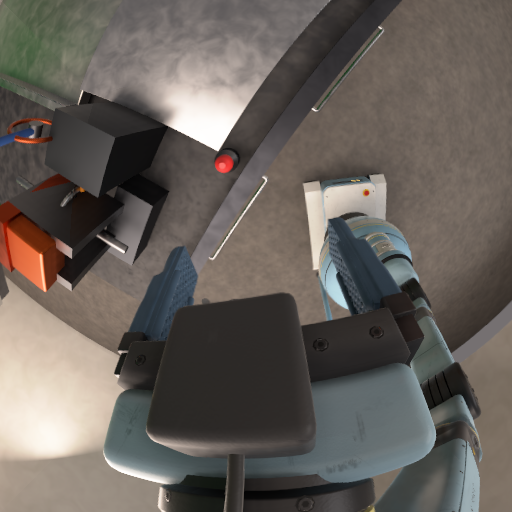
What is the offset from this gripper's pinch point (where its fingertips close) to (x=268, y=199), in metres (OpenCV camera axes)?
(0.083, -0.378, 1.416)

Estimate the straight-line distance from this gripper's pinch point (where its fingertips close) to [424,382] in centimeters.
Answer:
38.5

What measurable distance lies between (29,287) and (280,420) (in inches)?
167.52

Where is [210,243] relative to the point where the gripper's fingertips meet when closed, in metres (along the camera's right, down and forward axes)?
(-0.138, -0.033, 0.542)

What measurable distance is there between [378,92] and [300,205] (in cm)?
95.0

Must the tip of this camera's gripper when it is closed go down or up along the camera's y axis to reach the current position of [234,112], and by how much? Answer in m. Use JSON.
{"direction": "up", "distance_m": 0.364}

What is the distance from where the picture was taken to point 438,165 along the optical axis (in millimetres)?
1287

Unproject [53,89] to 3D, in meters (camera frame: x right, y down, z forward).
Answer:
(-0.636, -0.523, 0.413)

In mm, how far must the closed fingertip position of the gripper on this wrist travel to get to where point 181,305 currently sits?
62

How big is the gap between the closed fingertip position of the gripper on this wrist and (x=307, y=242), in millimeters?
1630

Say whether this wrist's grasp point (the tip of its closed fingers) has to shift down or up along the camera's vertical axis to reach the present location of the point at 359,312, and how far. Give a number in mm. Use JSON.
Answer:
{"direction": "down", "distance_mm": 32}

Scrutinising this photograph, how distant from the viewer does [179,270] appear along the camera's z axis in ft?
0.458

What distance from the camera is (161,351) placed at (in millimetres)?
73

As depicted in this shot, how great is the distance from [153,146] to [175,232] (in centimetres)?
29.7

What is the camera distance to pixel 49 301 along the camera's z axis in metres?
2.531

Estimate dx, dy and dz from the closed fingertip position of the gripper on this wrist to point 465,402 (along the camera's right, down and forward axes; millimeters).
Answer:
(302, 217, 41)

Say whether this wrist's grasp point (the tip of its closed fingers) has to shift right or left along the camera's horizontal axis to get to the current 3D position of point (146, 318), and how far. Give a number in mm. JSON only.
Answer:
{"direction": "left", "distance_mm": 54}

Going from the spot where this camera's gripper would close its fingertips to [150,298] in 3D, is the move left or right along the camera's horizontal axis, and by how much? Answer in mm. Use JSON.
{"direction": "left", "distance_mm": 57}

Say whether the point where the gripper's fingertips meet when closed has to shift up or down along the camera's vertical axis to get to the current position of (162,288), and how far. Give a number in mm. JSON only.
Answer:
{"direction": "down", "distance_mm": 22}

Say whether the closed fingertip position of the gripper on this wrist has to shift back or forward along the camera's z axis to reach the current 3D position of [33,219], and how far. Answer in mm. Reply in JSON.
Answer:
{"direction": "forward", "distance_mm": 195}
